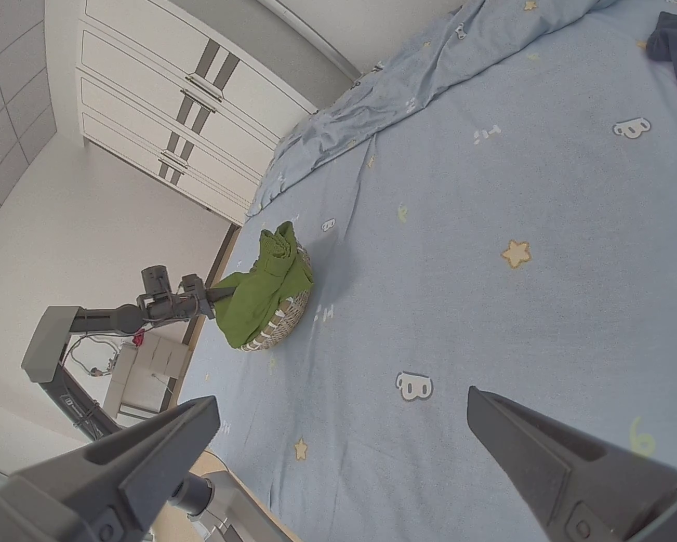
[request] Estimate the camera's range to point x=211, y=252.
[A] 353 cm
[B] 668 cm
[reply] A
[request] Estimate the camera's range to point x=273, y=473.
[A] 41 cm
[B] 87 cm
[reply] A
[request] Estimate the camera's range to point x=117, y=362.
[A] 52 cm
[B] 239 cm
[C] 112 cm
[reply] B
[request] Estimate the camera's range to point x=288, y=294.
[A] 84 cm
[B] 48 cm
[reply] B
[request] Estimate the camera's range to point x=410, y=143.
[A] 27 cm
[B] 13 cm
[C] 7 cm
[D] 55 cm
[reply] D
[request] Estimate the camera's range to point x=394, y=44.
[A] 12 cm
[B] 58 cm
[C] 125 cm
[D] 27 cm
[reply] C
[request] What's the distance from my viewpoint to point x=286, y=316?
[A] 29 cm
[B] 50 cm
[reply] B
